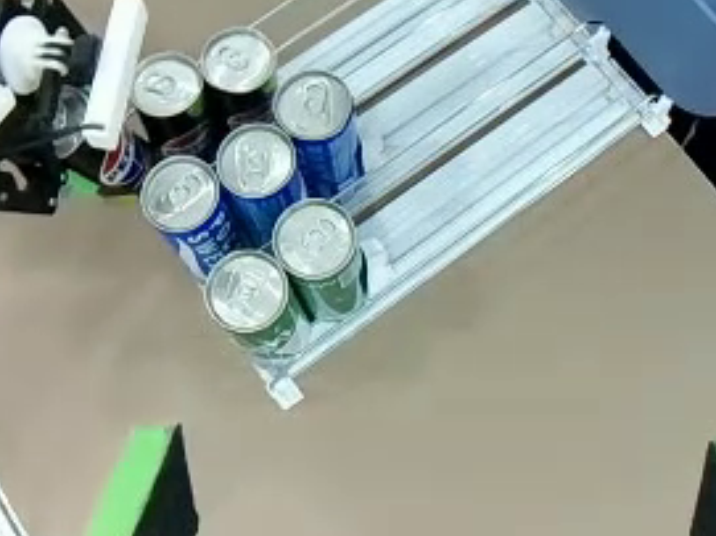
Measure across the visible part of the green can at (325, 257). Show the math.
True span ≈ 4.5 cm
Opposite edges: (291, 277), (355, 240)
Span in pixels = √((355 - 291)² + (277 - 240)²) = 74 px
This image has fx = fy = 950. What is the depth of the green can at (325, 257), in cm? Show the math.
Depth = focal length × true span / span in pixels = 950 × 4.5 / 74 = 57.8 cm
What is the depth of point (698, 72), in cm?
50.2
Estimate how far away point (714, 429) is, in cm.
67.5
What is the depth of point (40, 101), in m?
0.452
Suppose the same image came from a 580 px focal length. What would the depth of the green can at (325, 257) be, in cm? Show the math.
Depth = focal length × true span / span in pixels = 580 × 4.5 / 74 = 35.3 cm
